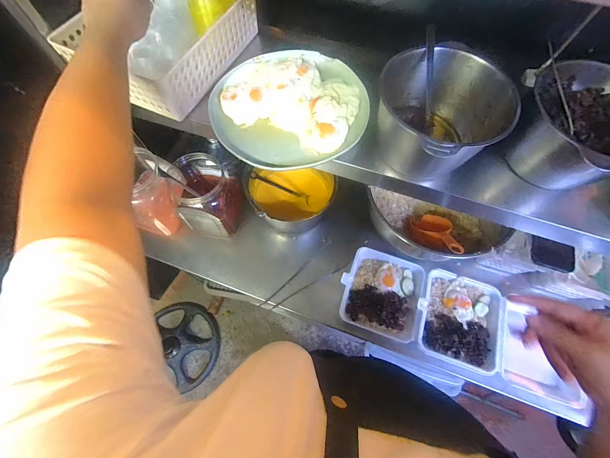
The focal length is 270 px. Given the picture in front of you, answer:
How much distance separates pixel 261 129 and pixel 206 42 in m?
0.16

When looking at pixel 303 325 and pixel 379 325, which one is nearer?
pixel 379 325

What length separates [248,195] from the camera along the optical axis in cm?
61.4

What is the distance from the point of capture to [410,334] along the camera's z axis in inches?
22.87

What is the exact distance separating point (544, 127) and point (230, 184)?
55.0 cm

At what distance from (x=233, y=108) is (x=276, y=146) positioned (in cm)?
9.9

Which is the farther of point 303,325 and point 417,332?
point 303,325

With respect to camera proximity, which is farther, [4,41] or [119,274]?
[4,41]

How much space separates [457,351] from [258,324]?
3.343 feet

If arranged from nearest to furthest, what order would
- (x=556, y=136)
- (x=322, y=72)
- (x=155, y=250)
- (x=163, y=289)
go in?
(x=556, y=136) → (x=322, y=72) → (x=155, y=250) → (x=163, y=289)

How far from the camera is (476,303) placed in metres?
0.61

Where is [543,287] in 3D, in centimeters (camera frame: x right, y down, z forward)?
(57.6, 14.1, 64.7)

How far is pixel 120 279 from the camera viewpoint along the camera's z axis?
0.653 feet

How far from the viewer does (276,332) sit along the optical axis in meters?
1.37

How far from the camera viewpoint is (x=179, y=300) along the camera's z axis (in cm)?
136.3

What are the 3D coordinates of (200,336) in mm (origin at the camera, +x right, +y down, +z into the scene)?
(-514, 528, 1325)

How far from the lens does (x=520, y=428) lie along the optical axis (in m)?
0.66

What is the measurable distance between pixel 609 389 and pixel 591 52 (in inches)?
26.77

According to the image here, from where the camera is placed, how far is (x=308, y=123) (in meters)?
0.44

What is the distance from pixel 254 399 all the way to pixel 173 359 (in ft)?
4.08

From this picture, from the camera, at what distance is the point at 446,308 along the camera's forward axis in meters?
0.60

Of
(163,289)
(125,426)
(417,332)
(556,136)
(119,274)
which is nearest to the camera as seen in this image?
(125,426)

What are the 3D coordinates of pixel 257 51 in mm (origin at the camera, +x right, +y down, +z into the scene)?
(-101, -380, 574)
